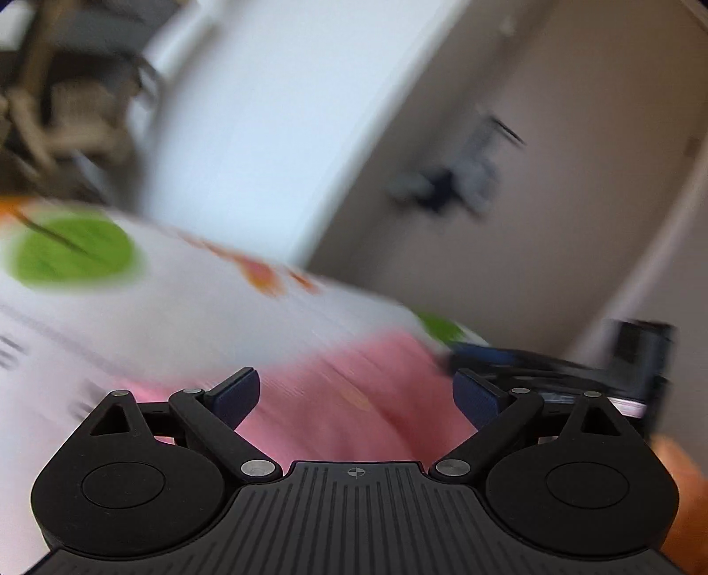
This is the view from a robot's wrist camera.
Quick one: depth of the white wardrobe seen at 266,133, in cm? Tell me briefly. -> In camera coordinates, the white wardrobe seen at 266,133 has a depth of 72.6cm.
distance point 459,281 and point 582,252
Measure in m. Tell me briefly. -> Point 582,252 lies at a distance from point 459,281 of about 0.489m.
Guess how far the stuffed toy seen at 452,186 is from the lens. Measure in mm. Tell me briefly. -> The stuffed toy seen at 452,186 is at a depth of 1011mm.
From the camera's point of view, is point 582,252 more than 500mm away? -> Yes
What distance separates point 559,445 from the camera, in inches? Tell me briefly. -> The distance between the lens and point 559,445 is 2.4in.
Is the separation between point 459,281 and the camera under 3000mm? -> Yes
